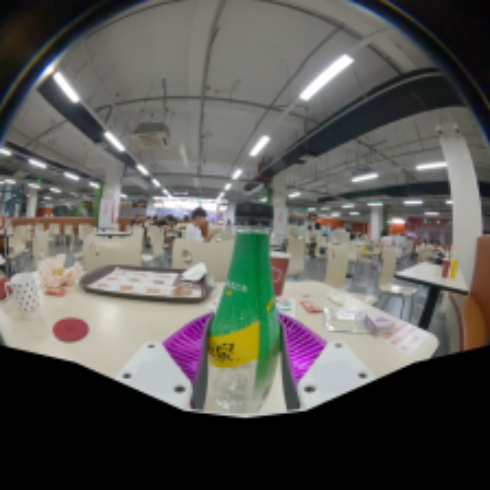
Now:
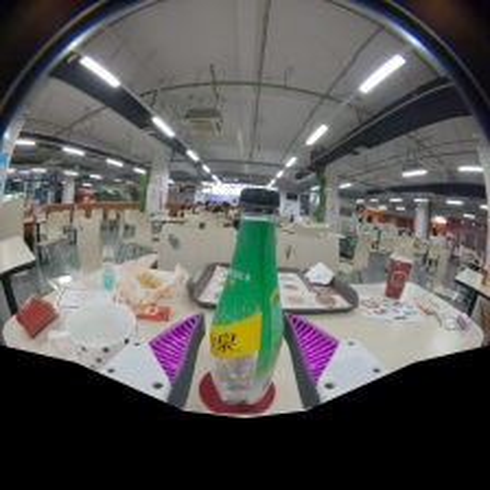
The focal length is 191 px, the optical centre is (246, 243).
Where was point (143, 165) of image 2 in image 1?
[97, 179]
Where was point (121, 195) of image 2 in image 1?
[77, 210]
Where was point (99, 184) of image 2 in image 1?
[58, 198]
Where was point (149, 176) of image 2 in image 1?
[102, 190]
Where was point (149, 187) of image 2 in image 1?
[102, 201]
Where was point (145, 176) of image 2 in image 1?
[99, 190]
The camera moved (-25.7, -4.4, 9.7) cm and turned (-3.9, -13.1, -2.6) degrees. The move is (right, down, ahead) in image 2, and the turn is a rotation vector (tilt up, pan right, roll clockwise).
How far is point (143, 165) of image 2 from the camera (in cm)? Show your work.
Match in image 1: (97, 179)
Lens distortion: too large to triangulate
Depth ≈ 602.2 cm
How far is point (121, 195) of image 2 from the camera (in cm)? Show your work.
Match in image 1: (77, 210)
Lens distortion: too large to triangulate
Depth ≈ 615.5 cm
